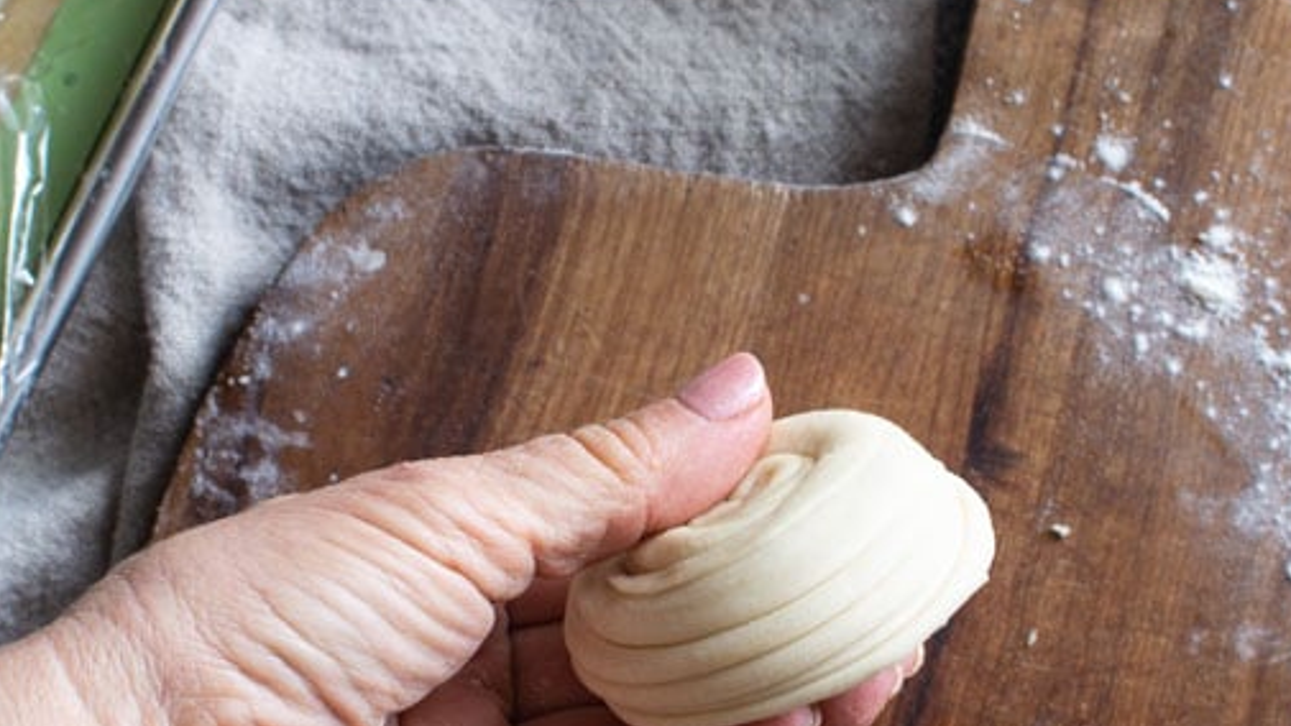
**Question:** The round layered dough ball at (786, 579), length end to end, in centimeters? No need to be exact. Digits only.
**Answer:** 7

